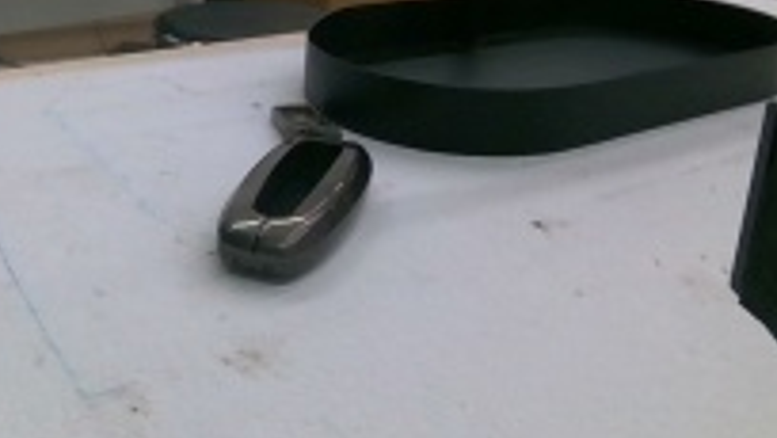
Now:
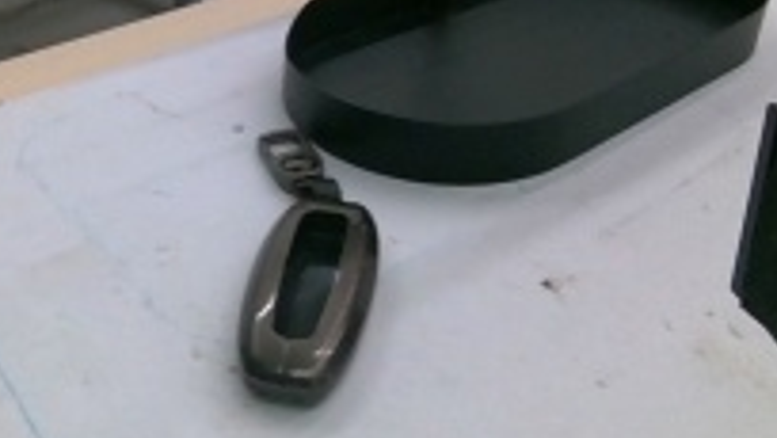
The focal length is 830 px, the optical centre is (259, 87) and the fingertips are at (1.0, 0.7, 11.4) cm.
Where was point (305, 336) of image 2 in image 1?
[284, 215]
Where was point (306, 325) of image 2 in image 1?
[286, 208]
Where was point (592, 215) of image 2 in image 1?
[593, 183]
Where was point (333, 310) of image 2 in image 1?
[316, 197]
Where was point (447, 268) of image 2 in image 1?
[439, 206]
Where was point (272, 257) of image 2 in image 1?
[262, 167]
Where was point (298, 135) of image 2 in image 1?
[313, 109]
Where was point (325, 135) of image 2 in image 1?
[338, 111]
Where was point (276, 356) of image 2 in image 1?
[252, 228]
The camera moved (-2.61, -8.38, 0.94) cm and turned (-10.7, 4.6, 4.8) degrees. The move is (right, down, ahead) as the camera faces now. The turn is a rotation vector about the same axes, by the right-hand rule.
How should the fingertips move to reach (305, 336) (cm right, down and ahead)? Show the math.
Match in image 1: (284, 215)
Lens distortion: small
With the camera's turn undone = (284, 215) rotated by (10.7, -4.6, -4.8) degrees = (221, 59)
Parallax in y = 59 - 336 = -277 px
Pixels from centre = 59 - 87 = -28 px
Depth = (focal length · move down - pixels from centre · move ahead) / parallax = (830 · (-8.38) - (-28) · 0.94) / (-277) = (-6955.4 - (-26.32)) / (-277) = -6929.08 / (-277) = 25.0 cm
Right of the camera = (x - centre x) · depth / focal length = (305 - 259) · 25.0 / 830 = 1.4 cm
Down from the camera = (y - centre y) · depth / focal length = (336 - 87) · 25.0 / 830 = 7.5 cm
From the fingertips = (right, down, depth) - fingertips = (1.4, 7.5, 25.0) - (1.0, 0.7, 11.4) = (0.4, 6.8, 13.6) cm
Between the fingers? no
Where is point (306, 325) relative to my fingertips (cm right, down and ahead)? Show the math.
Match in image 1: (286, 208)
Lens distortion: small
With the camera's turn undone = (286, 208) rotated by (10.7, -4.6, -4.8) degrees = (223, 52)
Parallax in y = 52 - 325 = -273 px
Pixels from centre = 52 - 87 = -35 px
Depth = (focal length · move down - pixels from centre · move ahead) / parallax = (830 · (-8.38) - (-35) · 0.94) / (-273) = (-6955.4 - (-32.9)) / (-273) = -6922.5 / (-273) = 25.4 cm
Right of the camera = (x - centre x) · depth / focal length = (306 - 259) · 25.4 / 830 = 1.4 cm
Down from the camera = (y - centre y) · depth / focal length = (325 - 87) · 25.4 / 830 = 7.3 cm
From the fingertips = (right, down, depth) - fingertips = (1.4, 7.3, 25.4) - (1.0, 0.7, 11.4) = (0.4, 6.6, 14.0) cm
Between the fingers? no
